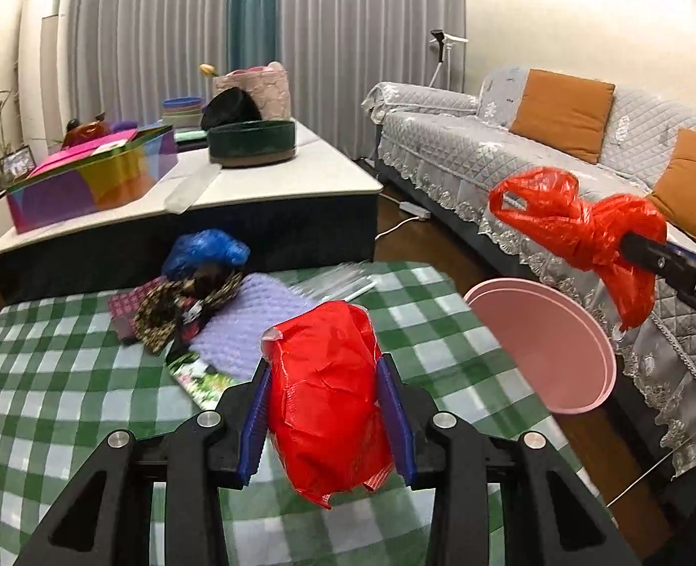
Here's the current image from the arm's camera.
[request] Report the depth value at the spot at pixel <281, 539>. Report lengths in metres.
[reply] 0.138 m
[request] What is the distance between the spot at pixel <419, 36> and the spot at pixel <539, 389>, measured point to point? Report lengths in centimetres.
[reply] 236.7 cm
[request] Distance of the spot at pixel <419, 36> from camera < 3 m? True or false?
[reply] True
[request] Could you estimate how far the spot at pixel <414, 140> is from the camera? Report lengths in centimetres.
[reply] 124.6 cm
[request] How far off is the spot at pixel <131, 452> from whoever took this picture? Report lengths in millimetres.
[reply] 53 mm
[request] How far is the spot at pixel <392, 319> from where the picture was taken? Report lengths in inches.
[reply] 12.3 in
